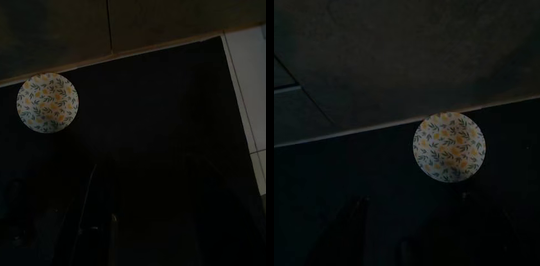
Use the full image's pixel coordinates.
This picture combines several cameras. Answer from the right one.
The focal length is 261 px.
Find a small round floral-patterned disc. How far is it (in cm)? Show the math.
Position in the image: (450, 148)
Endpoints: (413, 147), (485, 147)
Size in the image = 485 − 413 = 72 px
Actual size ≈ 19.1 cm
Depth = focal length × actual size / size in the image = 261 × 19.1 / 72 = 69.2 cm
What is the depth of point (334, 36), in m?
0.278
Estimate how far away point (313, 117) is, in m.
0.498
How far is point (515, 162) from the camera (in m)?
0.681
